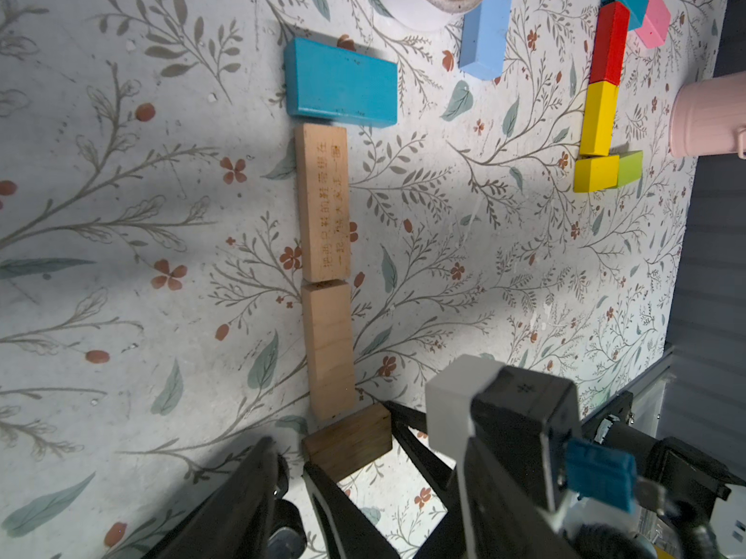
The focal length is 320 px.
How far must I translate sideways so my jaws align with the teal block @ (339, 83), in mm? Answer: Just about 14 mm left.
what's the forward distance to the engraved tan block @ (323, 204) from the fingertips along the gripper's pointing direction
Report lengths in mm. Answer: Approx. 101 mm.
Relative to my gripper, is the plain tan block @ (331, 349) on the left or the right? Answer: Left.
So is the engraved tan block @ (323, 204) left of the fingers, or right of them? Answer: Should be left.
How far should the end effector advance along its axis to be level with the plain tan block @ (331, 349), in mm? Answer: Approximately 82 mm.
